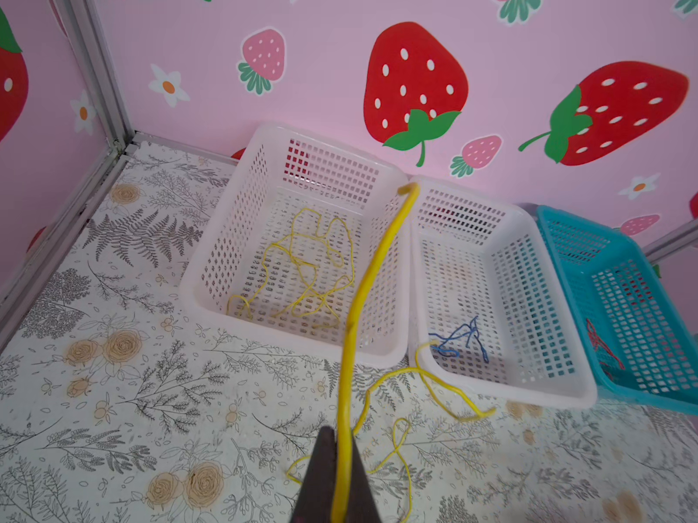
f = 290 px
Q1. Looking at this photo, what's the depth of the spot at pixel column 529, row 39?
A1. 17.5 inches.

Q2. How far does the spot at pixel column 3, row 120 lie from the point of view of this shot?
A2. 13.3 inches.

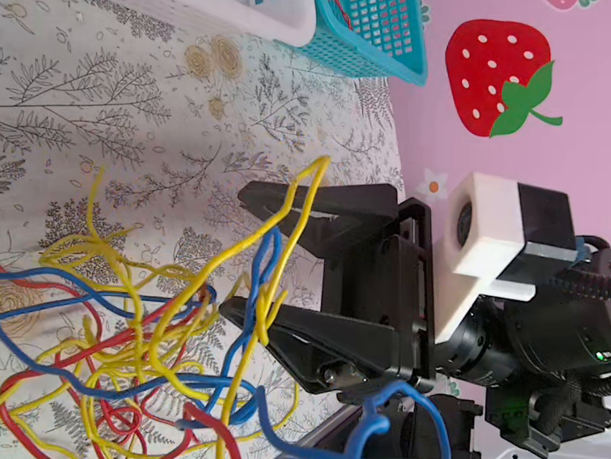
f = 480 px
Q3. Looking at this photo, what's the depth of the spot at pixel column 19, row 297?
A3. 12.5 inches.

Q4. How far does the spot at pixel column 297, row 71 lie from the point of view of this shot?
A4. 23.1 inches.

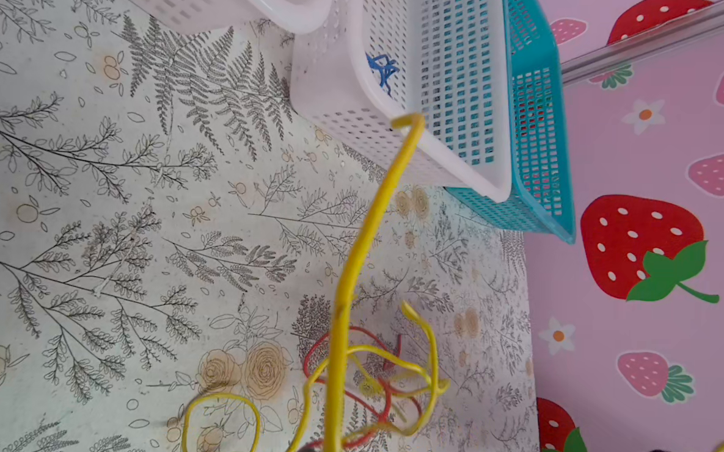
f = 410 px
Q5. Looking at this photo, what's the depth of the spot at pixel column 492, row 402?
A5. 23.4 inches.

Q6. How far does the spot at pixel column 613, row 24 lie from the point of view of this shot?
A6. 30.8 inches.

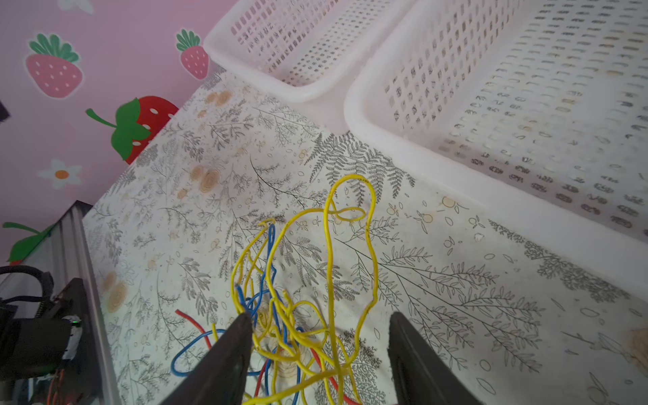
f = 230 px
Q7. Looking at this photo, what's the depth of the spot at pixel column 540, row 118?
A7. 8.1 inches.

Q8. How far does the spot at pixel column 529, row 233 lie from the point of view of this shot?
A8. 3.8 inches.

